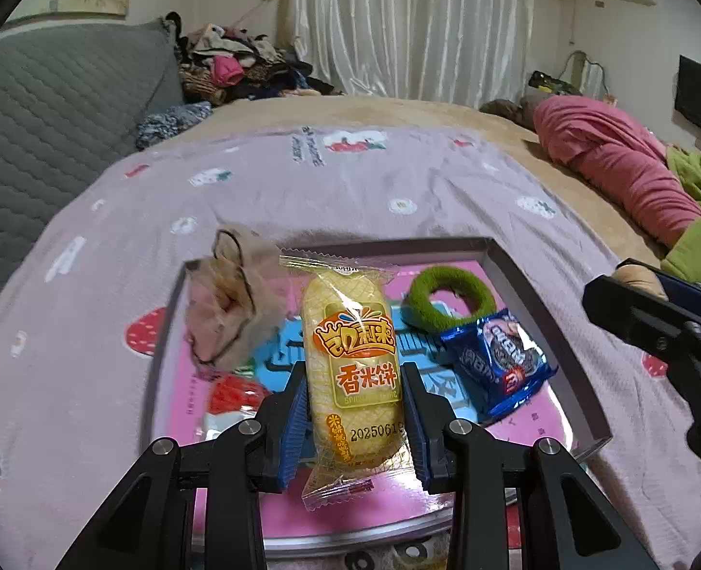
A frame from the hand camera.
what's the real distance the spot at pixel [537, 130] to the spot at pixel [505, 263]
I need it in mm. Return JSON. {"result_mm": 751}
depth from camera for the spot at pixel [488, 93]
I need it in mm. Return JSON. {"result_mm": 2133}
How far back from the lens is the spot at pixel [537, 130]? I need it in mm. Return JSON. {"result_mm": 691}
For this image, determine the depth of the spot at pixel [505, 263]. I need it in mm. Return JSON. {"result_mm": 263}
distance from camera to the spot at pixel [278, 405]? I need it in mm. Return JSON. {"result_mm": 90}
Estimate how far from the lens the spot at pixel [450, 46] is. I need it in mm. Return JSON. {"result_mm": 1781}
